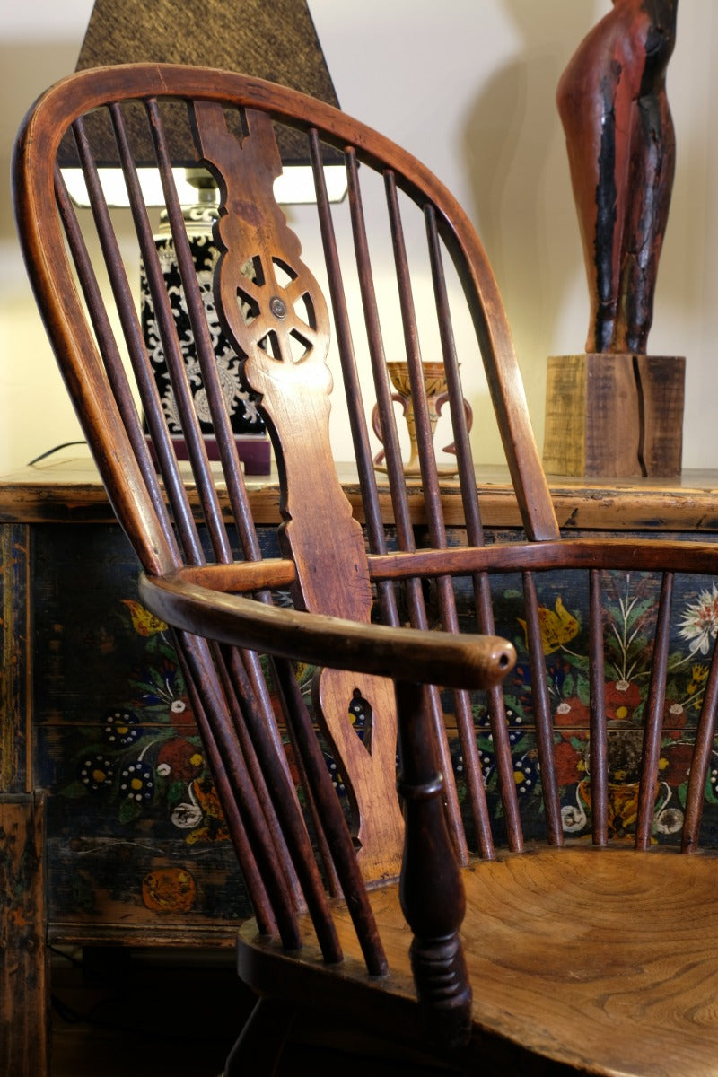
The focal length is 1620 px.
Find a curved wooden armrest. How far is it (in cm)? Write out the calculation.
Location: (328, 637)
Endpoints: (140, 596), (508, 669)
Apparent size = sqrt((508 - 140)**2 + (669 - 596)**2) = 375 px
True size ~ 24.2 cm
Distance = focal length * true size / apparent size = 1620 * 24.2 / 375 = 104.5 cm
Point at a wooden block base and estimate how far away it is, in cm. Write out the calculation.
Location: (614, 415)
Endpoints: (546, 420), (683, 410)
Apparent size = sqrt((683 - 546)**2 + (420 - 410)**2) = 137 px
True size ~ 15.4 cm
Distance = focal length * true size / apparent size = 1620 * 15.4 / 137 = 182.1 cm
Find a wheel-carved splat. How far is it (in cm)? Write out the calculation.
Location: (301, 442)
Endpoints: (220, 108), (392, 872)
Apparent size = sqrt((392 - 220)**2 + (872 - 108)**2) = 783 px
True size ~ 70.3 cm
Distance = focal length * true size / apparent size = 1620 * 70.3 / 783 = 145.4 cm
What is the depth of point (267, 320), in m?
1.454
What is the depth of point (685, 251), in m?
2.089
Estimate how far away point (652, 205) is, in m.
1.863
